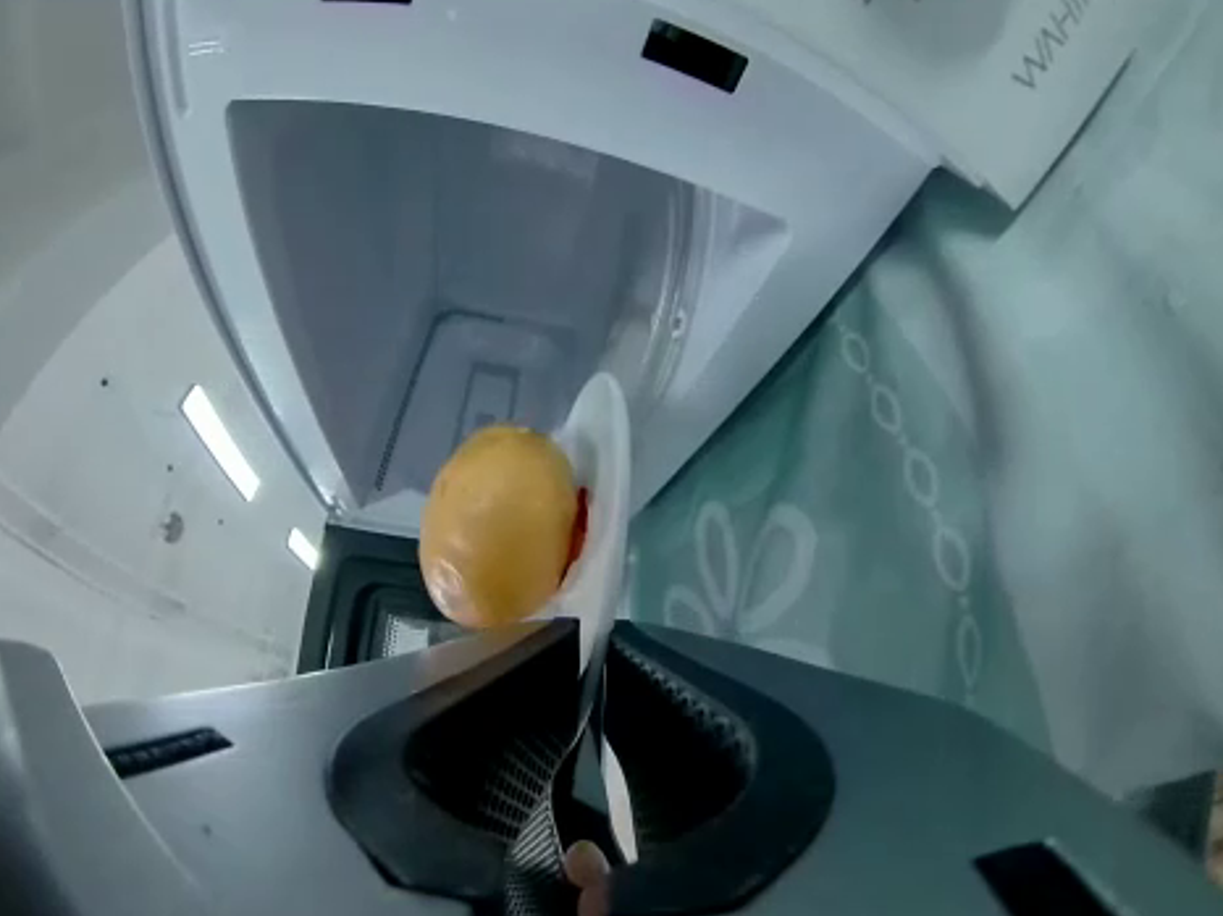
- open gripper how much for the food seen at (499, 518)? Tell me briefly.
- Somewhere near 5.8 centimetres.
- Depth reading at the food seen at (499, 518)? Tell me briefly.
- 14.2 centimetres, roughly.
